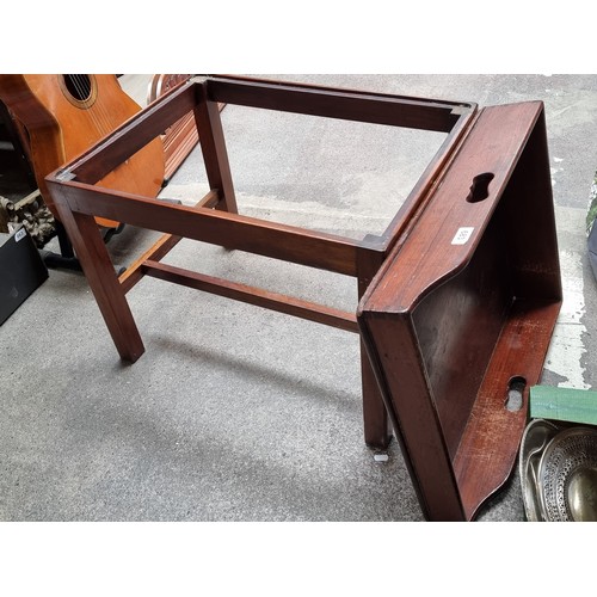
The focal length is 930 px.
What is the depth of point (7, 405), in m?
1.812
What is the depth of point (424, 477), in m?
1.446
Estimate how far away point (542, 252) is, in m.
1.789
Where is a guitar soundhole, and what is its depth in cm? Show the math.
Position in the image: (79, 90)
Edge pixels: (62, 77), (94, 99)
Apparent span = √((94 - 62)² + (99 - 77)²) = 39 px
Physical span ≈ 8.6 cm
Depth = focal length × physical span / apparent span = 930 × 8.6 / 39 = 205.1 cm
